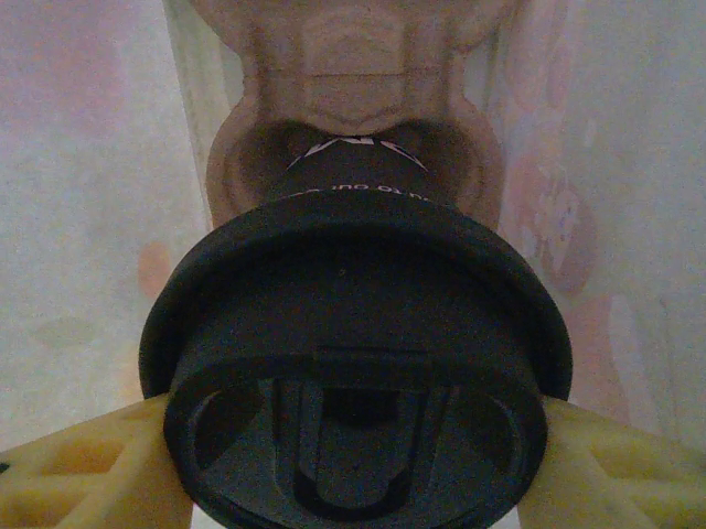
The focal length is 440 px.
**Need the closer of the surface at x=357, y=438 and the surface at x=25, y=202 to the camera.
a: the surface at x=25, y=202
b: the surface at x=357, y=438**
b

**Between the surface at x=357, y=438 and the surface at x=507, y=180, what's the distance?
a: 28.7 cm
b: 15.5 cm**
b

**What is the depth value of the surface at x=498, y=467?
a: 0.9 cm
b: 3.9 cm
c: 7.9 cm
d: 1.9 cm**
c

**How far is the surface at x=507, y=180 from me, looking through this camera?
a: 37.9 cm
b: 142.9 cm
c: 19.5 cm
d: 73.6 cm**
c

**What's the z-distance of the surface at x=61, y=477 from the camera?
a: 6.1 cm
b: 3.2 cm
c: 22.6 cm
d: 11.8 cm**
a

